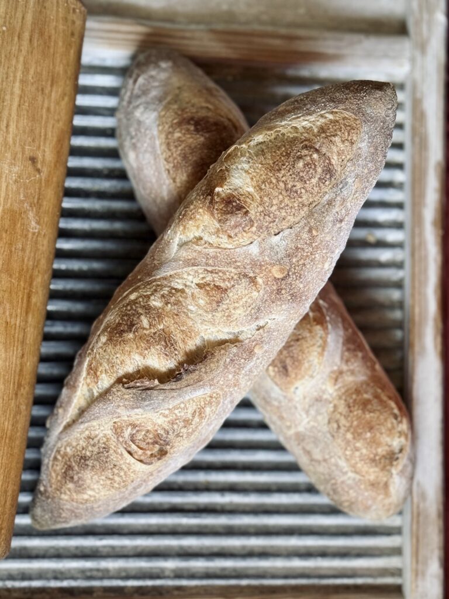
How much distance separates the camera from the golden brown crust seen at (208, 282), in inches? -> Close to 18.6 in.
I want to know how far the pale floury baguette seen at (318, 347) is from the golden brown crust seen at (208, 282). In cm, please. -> Straight line: 9.2 cm.
